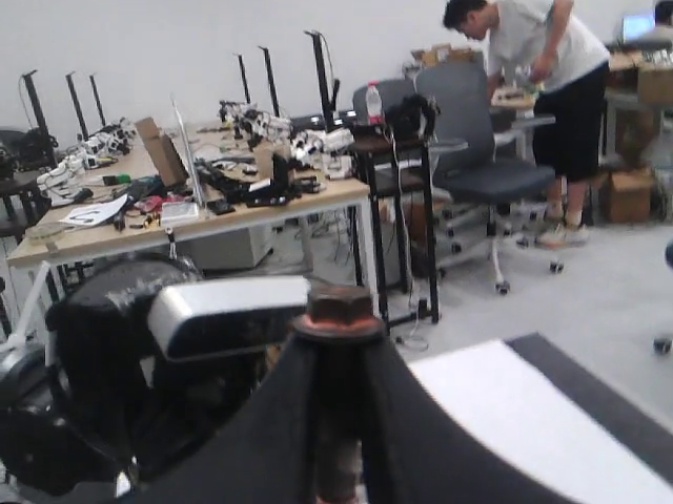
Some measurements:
sensor-to-point at (576, 273) distance ... 2.6 meters
the point at (351, 69) depth from viewpoint ... 4.6 meters
the point at (511, 151) z-depth ... 3.2 meters
